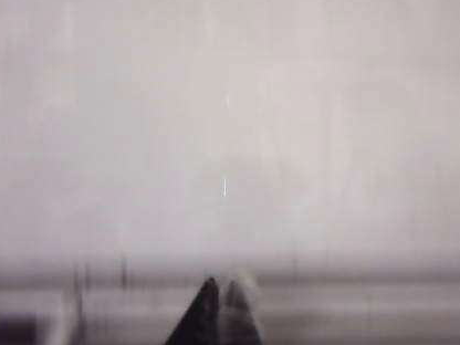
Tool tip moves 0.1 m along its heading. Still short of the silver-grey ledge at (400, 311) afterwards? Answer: yes
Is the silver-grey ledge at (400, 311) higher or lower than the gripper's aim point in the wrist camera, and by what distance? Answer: 0.217 m down.
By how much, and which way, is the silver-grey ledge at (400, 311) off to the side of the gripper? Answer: Around 0.115 m to the right.
